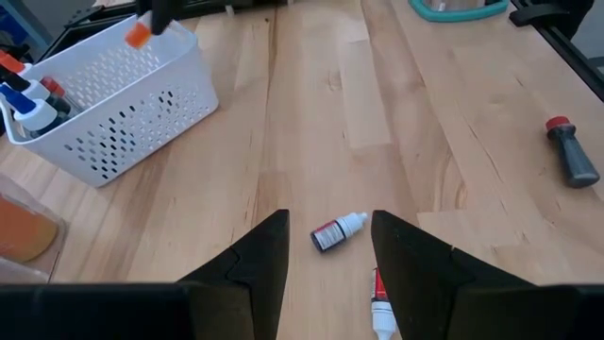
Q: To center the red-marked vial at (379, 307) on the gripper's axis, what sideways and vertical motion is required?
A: 1.6 in to the right, 3.8 in down.
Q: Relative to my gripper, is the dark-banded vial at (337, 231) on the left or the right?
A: Right.
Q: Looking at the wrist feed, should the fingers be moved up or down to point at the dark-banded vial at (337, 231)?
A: Down.
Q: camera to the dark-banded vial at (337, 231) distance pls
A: About 9.5 in.
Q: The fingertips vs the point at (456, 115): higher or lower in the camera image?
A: Lower.
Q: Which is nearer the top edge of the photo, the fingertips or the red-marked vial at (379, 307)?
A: The fingertips.
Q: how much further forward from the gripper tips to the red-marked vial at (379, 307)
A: About 2.5 in.
